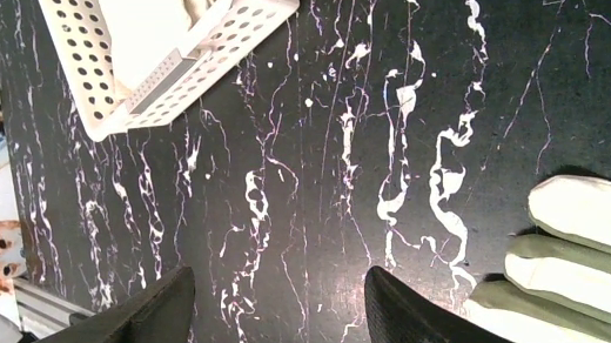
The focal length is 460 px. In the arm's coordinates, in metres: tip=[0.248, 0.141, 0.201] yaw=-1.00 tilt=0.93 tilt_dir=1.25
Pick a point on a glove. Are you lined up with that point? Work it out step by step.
Glove: at (581, 298)
Going straight down, the gripper lands at: (474, 205)
Gap right in the picture ≈ 0.065 m
Gap up in the picture ≈ -0.044 m
Picture right, in the arm's axes = (cos(yaw), sin(yaw)) = (cos(-1.00), sin(-1.00)) = (0.540, -0.841)
Picture up, in the arm's axes = (-sin(yaw), cos(yaw)) = (0.841, 0.540)
Move = gap right × picture right + gap up × picture up = 0.065 × (0.540, -0.841) + (-0.044) × (0.841, 0.540) = (-0.002, -0.078) m
Goal = tip + move = (0.248, 0.141) + (-0.002, -0.078) = (0.246, 0.063) m
Distance to move = √((-0.002)² + (-0.078)²) = 0.078 m
Lined up (within 0.02 m)? 0.078 ≥ 0.02, so no
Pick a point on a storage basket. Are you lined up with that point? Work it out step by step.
Storage basket: at (256, 1)
Going straight down, the gripper lands at: (474, 205)
Gap right in the picture ≈ -0.130 m
Gap up in the picture ≈ 0.130 m
Picture right, in the arm's axes = (cos(yaw), sin(yaw)) = (cos(-1.00), sin(-1.00)) = (0.540, -0.841)
Picture up, in the arm's axes = (-sin(yaw), cos(yaw)) = (0.841, 0.540)
Move = gap right × picture right + gap up × picture up = -0.130 × (0.540, -0.841) + 0.130 × (0.841, 0.540) = (0.039, 0.180) m
Goal = tip + move = (0.248, 0.141) + (0.039, 0.180) = (0.287, 0.321) m
Distance to move = √(0.039² + 0.180²) = 0.184 m
Lined up (within 0.02 m)? 0.184 ≥ 0.02, so no
